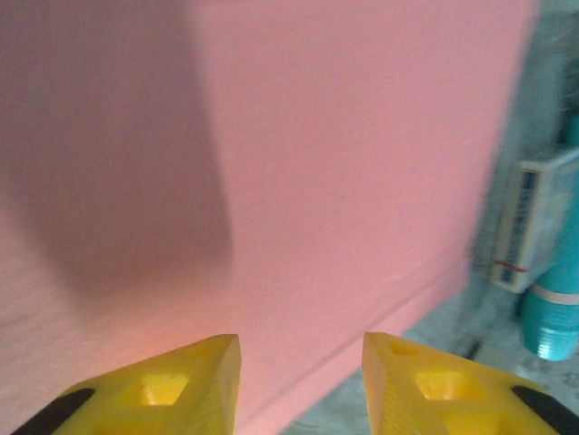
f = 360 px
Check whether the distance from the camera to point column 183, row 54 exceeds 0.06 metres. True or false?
True
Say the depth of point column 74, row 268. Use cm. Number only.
8.4
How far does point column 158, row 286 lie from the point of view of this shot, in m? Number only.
0.099
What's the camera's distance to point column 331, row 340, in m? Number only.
0.156
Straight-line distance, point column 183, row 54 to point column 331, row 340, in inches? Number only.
4.9
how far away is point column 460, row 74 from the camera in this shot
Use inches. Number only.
6.0
